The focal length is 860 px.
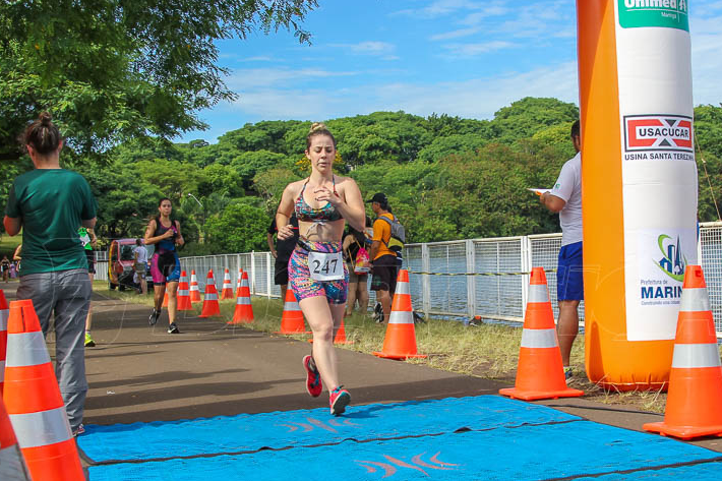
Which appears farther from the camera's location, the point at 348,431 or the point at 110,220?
the point at 110,220

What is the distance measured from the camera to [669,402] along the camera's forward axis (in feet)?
15.7

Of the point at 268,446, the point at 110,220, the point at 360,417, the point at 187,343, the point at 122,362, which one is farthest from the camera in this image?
the point at 110,220

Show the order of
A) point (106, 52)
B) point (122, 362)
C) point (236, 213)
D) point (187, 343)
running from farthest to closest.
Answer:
point (236, 213) > point (106, 52) > point (187, 343) > point (122, 362)

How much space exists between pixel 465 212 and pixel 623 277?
47.8 metres

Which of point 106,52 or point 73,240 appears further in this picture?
point 106,52

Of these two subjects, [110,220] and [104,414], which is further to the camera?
[110,220]

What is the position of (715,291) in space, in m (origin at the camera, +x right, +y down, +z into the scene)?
(3.86, 0.55, 9.13)

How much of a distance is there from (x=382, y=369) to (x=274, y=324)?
641 cm

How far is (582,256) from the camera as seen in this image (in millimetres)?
6797

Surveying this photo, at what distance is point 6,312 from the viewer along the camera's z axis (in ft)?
15.3

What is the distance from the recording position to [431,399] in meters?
6.42

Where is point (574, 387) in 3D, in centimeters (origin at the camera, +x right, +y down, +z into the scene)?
(165, 114, 655)

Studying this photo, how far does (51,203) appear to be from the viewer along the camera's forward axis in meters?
5.33

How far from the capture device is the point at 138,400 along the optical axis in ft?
22.8

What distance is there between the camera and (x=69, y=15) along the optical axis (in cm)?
1251

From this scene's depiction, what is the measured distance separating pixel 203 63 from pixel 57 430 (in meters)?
12.1

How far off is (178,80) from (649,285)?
10.9 m

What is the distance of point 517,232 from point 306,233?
159 ft

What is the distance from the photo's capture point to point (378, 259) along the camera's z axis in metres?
12.8

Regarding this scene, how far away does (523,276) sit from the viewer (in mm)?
12390

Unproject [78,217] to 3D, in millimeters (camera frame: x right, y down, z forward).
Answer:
(-1745, -143, 5455)

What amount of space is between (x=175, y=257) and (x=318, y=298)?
6.40 m
